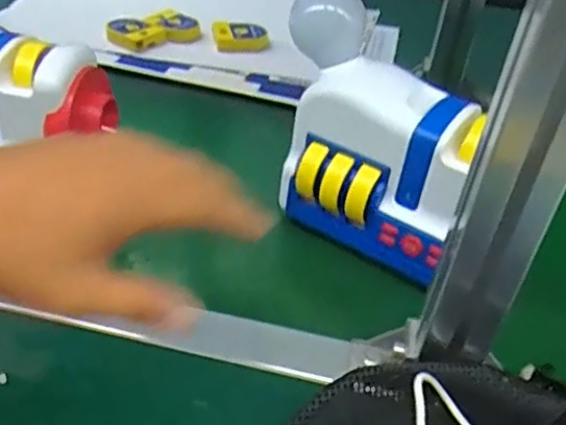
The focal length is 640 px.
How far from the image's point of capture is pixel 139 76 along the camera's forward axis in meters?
0.744

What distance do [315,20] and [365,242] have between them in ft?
0.600

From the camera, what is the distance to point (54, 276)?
0.276m

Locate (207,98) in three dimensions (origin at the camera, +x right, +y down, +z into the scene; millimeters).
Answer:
(-84, -127, 719)

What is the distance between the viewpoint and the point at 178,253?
66.9 centimetres

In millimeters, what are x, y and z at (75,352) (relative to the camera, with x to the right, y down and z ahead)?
(-144, 97, 440)

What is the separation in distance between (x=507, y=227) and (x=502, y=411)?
0.133 meters

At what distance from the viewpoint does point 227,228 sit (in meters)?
0.322

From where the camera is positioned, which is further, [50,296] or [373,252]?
[373,252]

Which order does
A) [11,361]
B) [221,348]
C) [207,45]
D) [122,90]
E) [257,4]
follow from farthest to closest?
[257,4], [207,45], [122,90], [221,348], [11,361]

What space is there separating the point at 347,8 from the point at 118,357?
0.316 meters

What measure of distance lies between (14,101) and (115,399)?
9.70 inches

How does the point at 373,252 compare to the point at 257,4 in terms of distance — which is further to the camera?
the point at 257,4

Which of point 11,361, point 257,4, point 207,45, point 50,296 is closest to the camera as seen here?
point 50,296

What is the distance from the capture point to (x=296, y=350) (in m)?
0.490

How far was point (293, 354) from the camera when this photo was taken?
0.490 metres

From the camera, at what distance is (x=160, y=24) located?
84.7 cm

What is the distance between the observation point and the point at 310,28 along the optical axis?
516mm

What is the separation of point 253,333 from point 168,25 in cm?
51.4

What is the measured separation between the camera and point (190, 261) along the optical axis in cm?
68.8

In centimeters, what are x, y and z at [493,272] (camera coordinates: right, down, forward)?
(11.8, 3.4, 36.9)

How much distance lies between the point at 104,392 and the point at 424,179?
27.9 cm

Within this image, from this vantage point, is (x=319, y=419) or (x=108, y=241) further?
(x=319, y=419)
